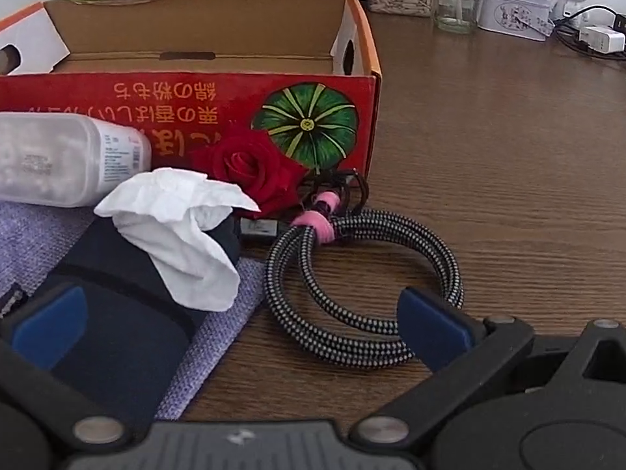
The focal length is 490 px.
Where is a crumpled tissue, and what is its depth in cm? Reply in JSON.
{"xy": [184, 231], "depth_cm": 18.5}
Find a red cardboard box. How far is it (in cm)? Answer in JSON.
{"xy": [138, 93], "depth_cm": 27.3}
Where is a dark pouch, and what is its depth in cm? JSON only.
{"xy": [111, 289], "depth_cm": 18.1}
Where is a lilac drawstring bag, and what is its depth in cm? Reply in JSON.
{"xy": [2, 237], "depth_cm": 20.0}
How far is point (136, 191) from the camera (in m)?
0.200
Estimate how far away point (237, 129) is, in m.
0.278
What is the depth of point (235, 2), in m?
0.463
